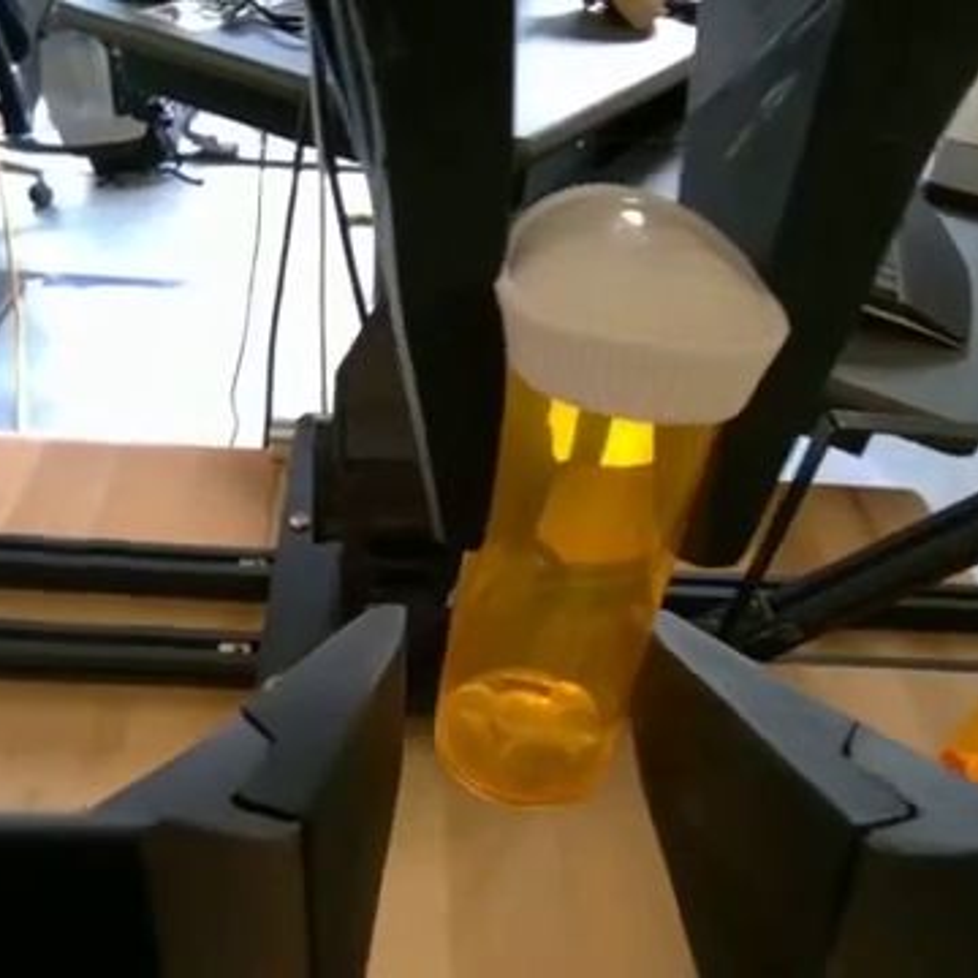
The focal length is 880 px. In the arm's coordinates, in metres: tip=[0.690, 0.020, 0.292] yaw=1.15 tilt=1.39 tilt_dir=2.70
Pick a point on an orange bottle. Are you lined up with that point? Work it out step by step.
Orange bottle: at (585, 531)
Where the gripper would land, going straight down: (523, 649)
Gap right in the image ~ 0.004 m
Gap up in the image ~ -0.006 m (as if seen from straight overhead; perspective puts the point's pixel above the landing spot)
Image right, in the arm's axes = (cos(yaw), sin(yaw)) = (cos(1.15), sin(1.15)) = (0.408, 0.913)
Image up, in the arm's axes = (-sin(yaw), cos(yaw)) = (-0.913, 0.408)
Move = gap right * image right + gap up * image up = 0.004 * (0.408, 0.913) + (-0.006) * (-0.913, 0.408) = (0.007, 0.001) m
New position = tip + move = (0.690, 0.020) + (0.007, 0.001) = (0.697, 0.021) m
Length of the move = sqrt(0.007**2 + 0.001**2) = 0.007 m
Lined up (within 0.02 m)? 0.007 < 0.02, so yes
